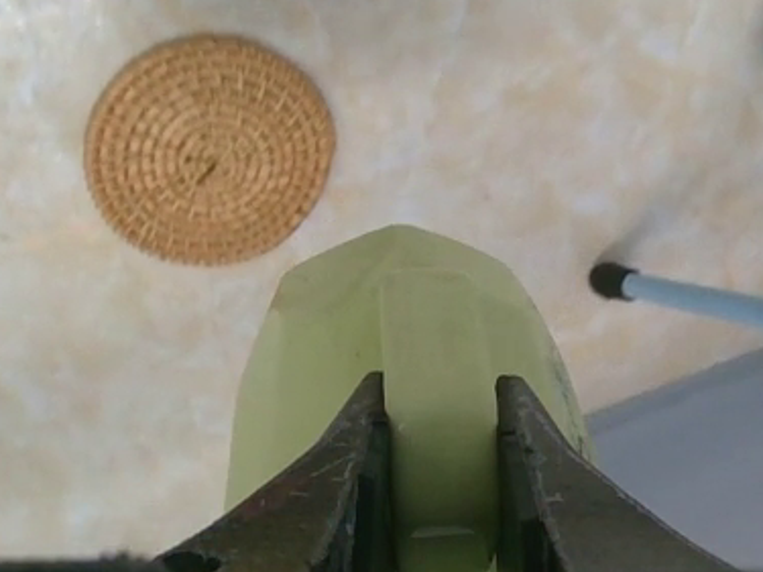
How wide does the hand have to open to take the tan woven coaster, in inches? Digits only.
3.8
